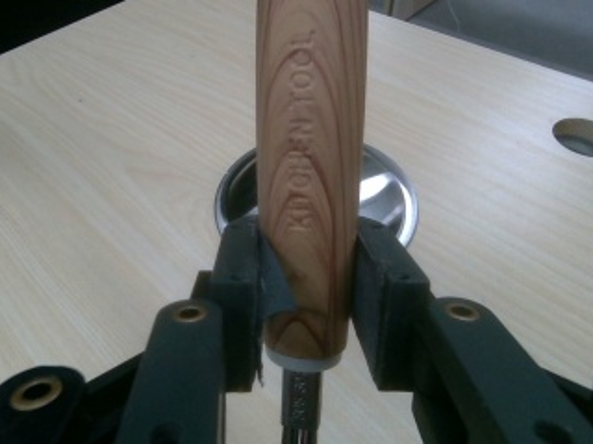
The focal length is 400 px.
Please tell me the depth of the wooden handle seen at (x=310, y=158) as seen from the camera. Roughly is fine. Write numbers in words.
eight centimetres
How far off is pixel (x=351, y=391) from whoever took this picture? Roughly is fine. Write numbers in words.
twenty-two centimetres
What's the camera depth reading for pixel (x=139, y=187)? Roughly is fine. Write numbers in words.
thirty-one centimetres
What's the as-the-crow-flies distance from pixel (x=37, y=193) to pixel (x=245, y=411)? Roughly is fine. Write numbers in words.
twenty-four centimetres
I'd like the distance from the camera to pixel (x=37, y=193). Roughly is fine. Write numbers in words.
thirty-one centimetres
